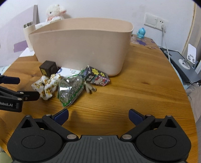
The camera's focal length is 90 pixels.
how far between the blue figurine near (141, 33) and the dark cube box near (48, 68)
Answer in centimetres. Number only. 52.5
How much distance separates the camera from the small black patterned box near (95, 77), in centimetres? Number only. 18.8
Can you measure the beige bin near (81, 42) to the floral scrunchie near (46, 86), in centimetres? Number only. 11.6
